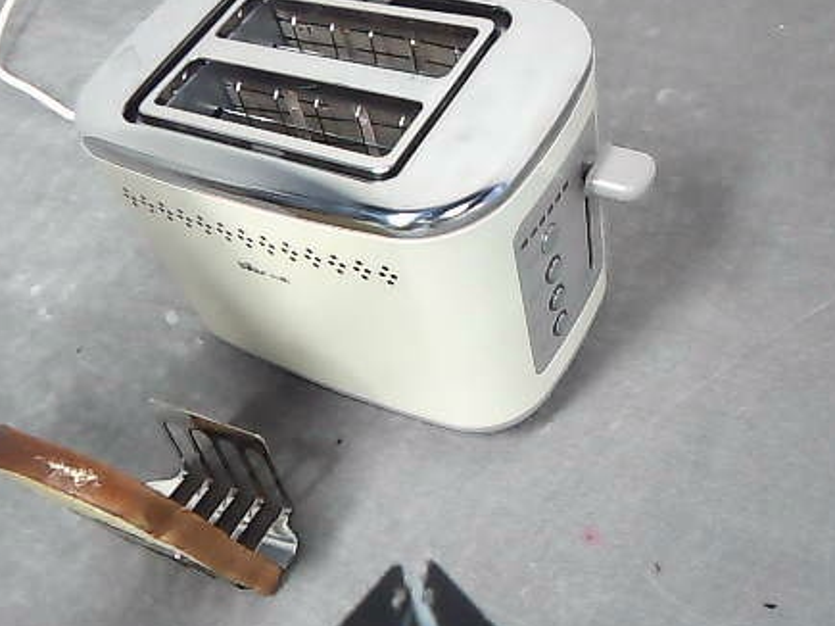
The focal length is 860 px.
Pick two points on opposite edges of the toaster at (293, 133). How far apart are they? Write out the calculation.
Actual span ≈ 27.7 cm
Edge pixels: (108, 57), (605, 262)
Span in pixels = √((605 − 108)² + (262 − 57)²) = 538 px
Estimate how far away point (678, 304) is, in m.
0.513
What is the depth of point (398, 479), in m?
0.491
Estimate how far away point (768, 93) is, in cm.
58.8
